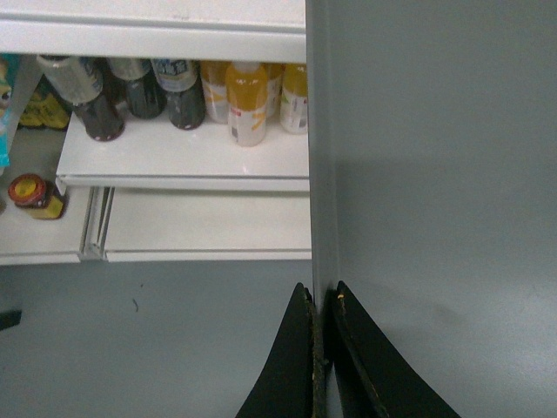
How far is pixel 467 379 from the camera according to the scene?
0.356 ft

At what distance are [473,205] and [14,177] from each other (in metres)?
1.00

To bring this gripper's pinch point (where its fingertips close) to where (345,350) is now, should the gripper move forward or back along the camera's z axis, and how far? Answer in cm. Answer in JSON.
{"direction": "back", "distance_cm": 2.0}

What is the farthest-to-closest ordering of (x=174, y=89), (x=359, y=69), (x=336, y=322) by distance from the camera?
(x=174, y=89)
(x=359, y=69)
(x=336, y=322)

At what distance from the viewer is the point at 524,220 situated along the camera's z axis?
0.12 meters

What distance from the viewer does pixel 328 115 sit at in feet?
0.43

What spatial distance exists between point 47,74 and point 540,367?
1.978 feet

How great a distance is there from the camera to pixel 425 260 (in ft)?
0.35

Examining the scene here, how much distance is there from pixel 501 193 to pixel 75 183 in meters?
0.66

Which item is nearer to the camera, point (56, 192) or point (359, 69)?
point (359, 69)

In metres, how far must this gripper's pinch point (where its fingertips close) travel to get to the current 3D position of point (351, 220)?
0.03

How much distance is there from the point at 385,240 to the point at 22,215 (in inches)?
36.86

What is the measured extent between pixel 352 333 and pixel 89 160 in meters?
0.64

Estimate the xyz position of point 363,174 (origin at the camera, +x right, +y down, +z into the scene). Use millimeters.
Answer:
(25, -14, 116)

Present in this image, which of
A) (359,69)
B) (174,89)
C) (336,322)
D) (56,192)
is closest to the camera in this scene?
(336,322)

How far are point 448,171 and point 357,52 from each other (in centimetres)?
5.4

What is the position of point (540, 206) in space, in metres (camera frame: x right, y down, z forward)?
(0.091, -0.003, 0.125)

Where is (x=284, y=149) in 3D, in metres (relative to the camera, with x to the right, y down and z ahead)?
(-0.003, -0.120, 0.633)

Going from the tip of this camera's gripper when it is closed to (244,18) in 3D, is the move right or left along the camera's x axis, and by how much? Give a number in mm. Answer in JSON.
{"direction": "left", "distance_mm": 48}

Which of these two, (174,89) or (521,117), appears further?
(174,89)

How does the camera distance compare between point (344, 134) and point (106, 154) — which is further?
point (106, 154)

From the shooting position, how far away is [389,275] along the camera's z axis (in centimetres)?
10.7

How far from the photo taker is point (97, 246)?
2.605ft

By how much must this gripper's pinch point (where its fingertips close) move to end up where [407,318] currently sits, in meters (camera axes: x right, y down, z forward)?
(0.027, 0.007, 0.003)

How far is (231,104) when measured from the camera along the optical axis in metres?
0.54

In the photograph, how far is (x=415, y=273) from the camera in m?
0.11

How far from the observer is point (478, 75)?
5.00 inches
